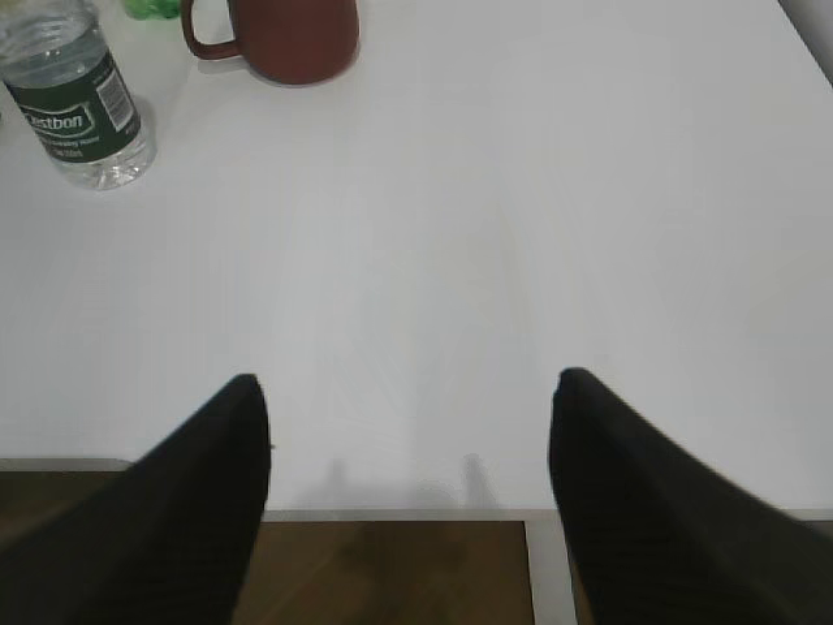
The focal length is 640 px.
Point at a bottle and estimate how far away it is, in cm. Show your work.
Position in the image: (59, 72)
Edge pixels: (22, 111), (117, 69)
Apparent size = sqrt((117 - 22)^2 + (111 - 69)^2) = 104 px
True size ≈ 5.3 cm
Distance = focal length * true size / apparent size = 640 * 5.3 / 104 = 32.6 cm
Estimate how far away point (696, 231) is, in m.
0.349
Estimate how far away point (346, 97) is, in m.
0.424
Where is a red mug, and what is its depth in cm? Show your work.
Position in the image: (296, 42)
Edge pixels: (186, 42), (357, 42)
Apparent size = 357 - 186 = 171 px
True size ≈ 11.3 cm
Distance = focal length * true size / apparent size = 640 * 11.3 / 171 = 42.3 cm
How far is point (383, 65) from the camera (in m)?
0.440
